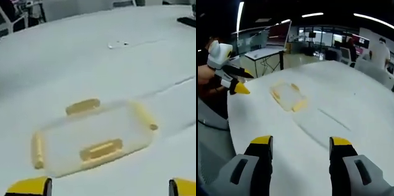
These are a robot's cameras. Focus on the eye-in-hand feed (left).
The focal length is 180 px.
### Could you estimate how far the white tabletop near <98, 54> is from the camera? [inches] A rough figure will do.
Depth: 20 inches.

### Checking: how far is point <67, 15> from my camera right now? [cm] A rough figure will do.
Point <67, 15> sits about 104 centimeters away.

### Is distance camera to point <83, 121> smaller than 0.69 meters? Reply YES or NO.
YES.

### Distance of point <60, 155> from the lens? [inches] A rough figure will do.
Point <60, 155> sits about 10 inches away.

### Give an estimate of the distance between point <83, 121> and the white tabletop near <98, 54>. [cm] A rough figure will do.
Looks like 27 centimeters.

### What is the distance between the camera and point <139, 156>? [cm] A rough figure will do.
Estimated at 24 centimeters.

